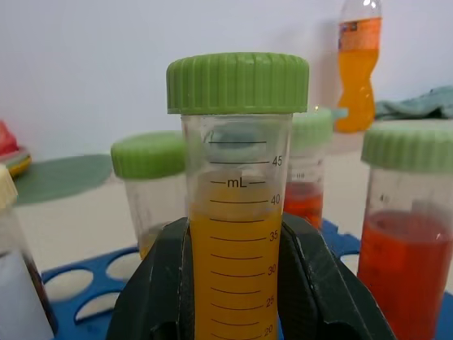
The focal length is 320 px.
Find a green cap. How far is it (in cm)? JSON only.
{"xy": [223, 83], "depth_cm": 6.8}
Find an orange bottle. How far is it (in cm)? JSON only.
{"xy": [360, 26], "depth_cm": 48.8}
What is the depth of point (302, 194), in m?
0.159
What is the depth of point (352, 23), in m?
0.493
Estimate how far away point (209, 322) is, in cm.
8.8
